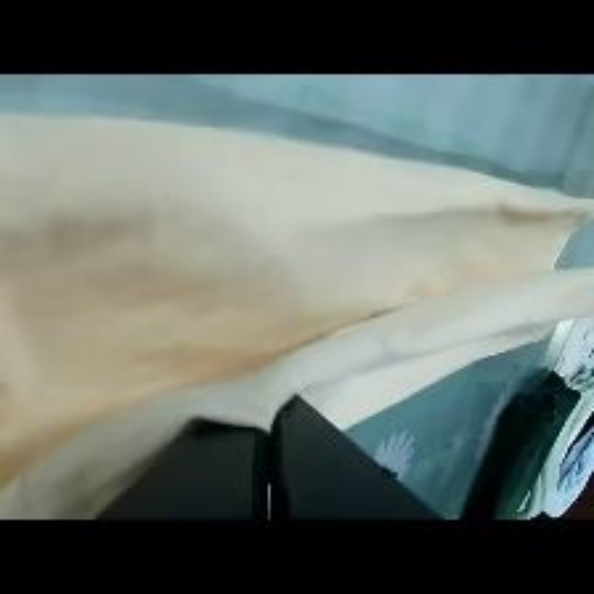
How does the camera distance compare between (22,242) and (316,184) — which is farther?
(316,184)

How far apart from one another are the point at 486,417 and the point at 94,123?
0.632 meters

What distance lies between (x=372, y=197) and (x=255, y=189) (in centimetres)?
9.6

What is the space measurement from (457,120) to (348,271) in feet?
0.406

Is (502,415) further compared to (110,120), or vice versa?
(502,415)

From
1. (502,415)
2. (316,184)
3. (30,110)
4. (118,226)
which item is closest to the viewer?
(30,110)

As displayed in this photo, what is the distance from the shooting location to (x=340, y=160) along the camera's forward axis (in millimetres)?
317

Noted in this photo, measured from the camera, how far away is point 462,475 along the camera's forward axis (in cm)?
75.5

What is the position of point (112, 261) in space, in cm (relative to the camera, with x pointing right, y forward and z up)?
(-6.0, 23.5, 1.7)

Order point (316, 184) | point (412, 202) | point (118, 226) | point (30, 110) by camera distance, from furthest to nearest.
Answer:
point (412, 202) > point (316, 184) > point (118, 226) > point (30, 110)

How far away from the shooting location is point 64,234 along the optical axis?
214mm

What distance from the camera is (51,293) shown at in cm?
22.1

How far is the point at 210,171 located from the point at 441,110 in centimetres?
18.4

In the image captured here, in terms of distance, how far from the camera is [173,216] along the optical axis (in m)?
0.247

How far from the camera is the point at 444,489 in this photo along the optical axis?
2.345 ft

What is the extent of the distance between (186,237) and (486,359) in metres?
0.459

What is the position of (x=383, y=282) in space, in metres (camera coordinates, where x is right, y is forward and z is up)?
(0.066, 0.394, 0.015)

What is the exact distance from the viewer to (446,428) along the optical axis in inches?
24.77

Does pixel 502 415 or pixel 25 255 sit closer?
pixel 25 255

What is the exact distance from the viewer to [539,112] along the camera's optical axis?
0.487 m

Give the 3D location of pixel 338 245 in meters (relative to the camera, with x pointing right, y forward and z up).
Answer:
(0.033, 0.343, 0.033)

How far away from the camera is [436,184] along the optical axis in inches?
15.70

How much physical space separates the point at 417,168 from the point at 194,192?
17.5 centimetres
